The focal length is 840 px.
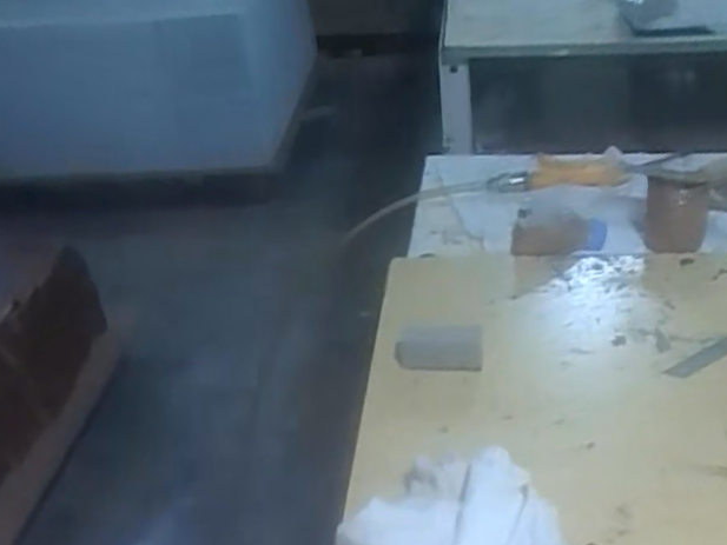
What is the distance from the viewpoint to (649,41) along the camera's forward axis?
51.80 inches

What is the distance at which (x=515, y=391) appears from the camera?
67.2 cm

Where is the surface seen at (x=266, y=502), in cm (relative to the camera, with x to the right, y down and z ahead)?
(-20.5, 49.7, 180.5)

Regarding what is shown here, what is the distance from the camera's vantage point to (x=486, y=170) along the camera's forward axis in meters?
0.99

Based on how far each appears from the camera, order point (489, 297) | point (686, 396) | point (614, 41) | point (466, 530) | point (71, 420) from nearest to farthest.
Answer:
point (466, 530) < point (686, 396) < point (489, 297) < point (614, 41) < point (71, 420)

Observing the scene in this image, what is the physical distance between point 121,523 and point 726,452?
56.84 inches

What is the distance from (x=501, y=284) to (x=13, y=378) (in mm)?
1354

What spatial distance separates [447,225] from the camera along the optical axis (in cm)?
93.1

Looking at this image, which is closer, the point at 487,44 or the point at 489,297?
the point at 489,297

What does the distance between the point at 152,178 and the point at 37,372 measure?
110.7cm

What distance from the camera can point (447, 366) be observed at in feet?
2.34

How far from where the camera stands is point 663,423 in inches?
24.33

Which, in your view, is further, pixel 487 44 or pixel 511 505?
pixel 487 44

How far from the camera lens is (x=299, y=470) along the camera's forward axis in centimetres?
186.7

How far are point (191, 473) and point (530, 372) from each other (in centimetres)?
132.6

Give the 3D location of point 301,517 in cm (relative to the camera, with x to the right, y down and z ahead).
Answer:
(-13.0, 52.1, 176.3)

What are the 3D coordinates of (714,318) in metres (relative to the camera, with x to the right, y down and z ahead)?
(0.315, 0.040, 0.717)

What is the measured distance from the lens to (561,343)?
0.72m

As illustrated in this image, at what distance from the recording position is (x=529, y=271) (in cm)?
81.7

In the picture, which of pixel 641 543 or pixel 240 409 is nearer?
pixel 641 543

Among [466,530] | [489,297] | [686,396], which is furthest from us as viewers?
[489,297]

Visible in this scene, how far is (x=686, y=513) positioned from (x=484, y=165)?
540 mm

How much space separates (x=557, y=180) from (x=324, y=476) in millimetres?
1090
